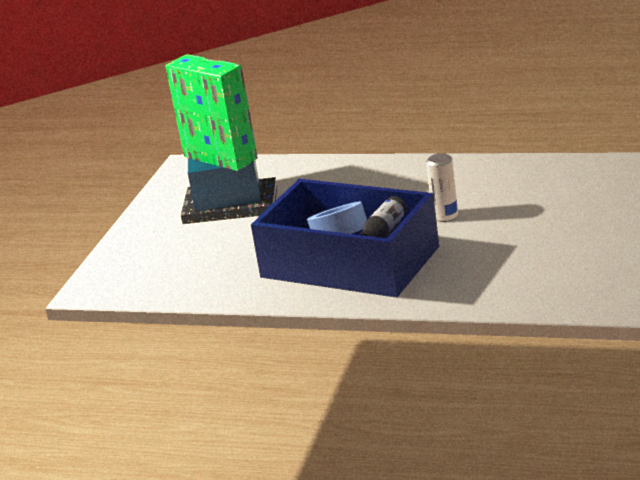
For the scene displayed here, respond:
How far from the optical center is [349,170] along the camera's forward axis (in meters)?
3.189

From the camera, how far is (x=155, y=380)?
12.869ft

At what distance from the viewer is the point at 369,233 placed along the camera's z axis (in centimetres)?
267.9

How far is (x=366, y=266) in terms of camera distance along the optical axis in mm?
2675

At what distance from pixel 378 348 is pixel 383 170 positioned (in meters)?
0.870

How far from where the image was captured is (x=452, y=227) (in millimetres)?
2889

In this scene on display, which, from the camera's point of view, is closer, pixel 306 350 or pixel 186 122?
pixel 186 122

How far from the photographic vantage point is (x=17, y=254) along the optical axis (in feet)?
15.446

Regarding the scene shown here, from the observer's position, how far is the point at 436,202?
289.4cm

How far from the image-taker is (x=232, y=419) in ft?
12.166

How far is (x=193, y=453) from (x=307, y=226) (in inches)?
36.12

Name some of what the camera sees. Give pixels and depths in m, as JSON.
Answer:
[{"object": "bottle", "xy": [385, 218], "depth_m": 2.716}, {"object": "box", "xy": [212, 111], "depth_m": 2.956}]

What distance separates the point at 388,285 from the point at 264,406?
3.793 ft

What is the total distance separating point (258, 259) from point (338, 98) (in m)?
2.764

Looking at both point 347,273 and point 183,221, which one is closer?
point 347,273

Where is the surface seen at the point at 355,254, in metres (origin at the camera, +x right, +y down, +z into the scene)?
(0.067, 0.027, 2.674)

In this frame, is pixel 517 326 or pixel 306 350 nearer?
pixel 517 326

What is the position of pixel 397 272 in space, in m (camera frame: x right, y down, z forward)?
(0.145, 0.061, 2.666)
